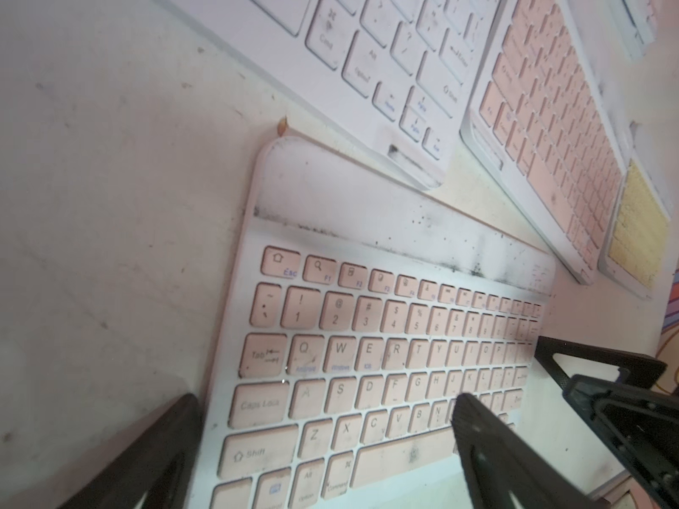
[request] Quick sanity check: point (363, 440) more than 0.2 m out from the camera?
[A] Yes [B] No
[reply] B
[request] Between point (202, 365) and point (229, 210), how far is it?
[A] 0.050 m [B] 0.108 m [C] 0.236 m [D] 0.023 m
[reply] A
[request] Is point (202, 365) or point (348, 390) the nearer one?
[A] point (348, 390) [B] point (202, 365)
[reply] B
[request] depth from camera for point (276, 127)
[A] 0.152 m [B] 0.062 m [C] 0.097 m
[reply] C
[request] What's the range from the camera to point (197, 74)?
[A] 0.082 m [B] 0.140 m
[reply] A
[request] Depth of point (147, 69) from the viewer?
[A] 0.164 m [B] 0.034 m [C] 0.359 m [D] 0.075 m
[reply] D
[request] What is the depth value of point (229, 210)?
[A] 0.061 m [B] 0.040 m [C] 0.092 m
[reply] C
